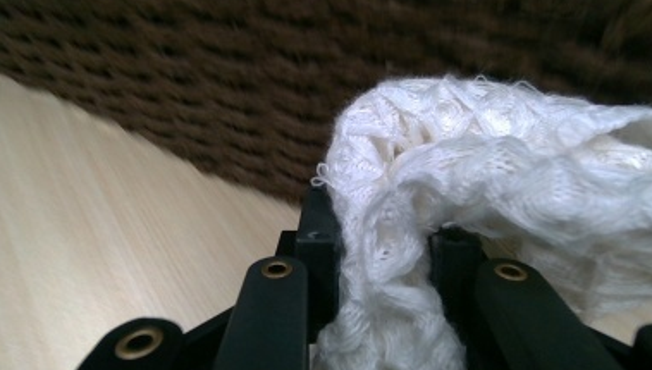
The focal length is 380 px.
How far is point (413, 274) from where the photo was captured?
0.253ft

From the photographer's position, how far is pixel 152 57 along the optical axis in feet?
0.476

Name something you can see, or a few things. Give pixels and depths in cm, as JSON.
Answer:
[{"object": "basket wall", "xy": [229, 71], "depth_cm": 13.2}, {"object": "cloth", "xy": [487, 174], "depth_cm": 6.7}]

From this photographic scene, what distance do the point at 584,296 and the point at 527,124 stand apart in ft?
0.122

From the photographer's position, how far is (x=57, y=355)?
14.4 centimetres

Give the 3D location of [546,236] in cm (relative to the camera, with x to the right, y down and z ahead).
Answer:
(4.0, 0.9, 6.6)

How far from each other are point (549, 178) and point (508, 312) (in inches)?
0.95

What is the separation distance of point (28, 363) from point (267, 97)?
0.440ft

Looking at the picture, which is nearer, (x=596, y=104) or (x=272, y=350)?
(x=272, y=350)

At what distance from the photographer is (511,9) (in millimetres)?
79

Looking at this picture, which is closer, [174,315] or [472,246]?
[472,246]

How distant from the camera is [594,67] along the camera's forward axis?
0.081m

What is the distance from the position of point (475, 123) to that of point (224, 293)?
12.6cm

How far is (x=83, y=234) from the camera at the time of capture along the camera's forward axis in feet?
0.567

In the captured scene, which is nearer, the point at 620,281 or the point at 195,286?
the point at 620,281

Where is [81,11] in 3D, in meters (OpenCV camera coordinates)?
(-0.093, -0.066, 0.143)

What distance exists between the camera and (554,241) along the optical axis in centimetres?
6.7

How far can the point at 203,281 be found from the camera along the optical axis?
0.162 meters
